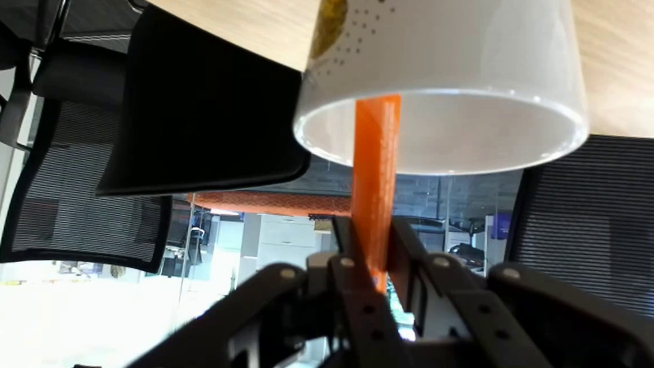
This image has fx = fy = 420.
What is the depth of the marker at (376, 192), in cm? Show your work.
Actual size ≈ 1.4 cm
Endpoints: (352, 191), (393, 194)
Size in the image = √((393 - 352)² + (194 - 191)²) = 41 px
Depth = focal length · actual size / size in the image = 420 · 1.4 / 41 = 14.3 cm
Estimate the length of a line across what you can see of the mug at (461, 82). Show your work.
Actual size ≈ 7.8 cm
Endpoints: (301, 82), (582, 82)
Size in the image = 582 - 301 = 281 px
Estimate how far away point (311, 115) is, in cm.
13.0
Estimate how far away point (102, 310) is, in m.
3.807
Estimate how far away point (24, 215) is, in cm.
124.0
